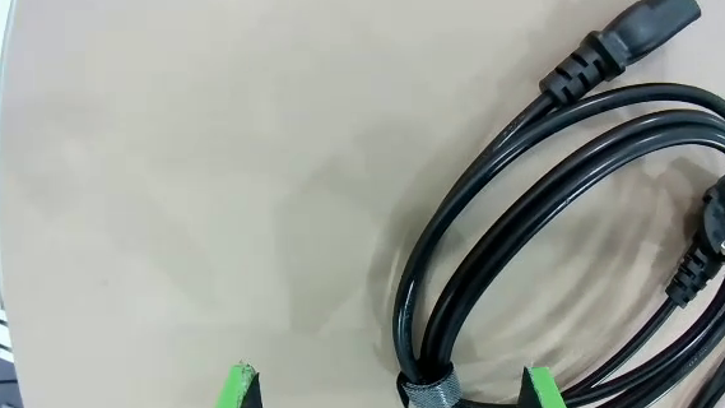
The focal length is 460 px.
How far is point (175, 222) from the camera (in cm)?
14.7
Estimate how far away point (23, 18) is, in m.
0.113
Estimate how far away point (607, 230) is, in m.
0.153
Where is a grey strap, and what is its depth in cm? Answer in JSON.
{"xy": [435, 398], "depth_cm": 15.7}
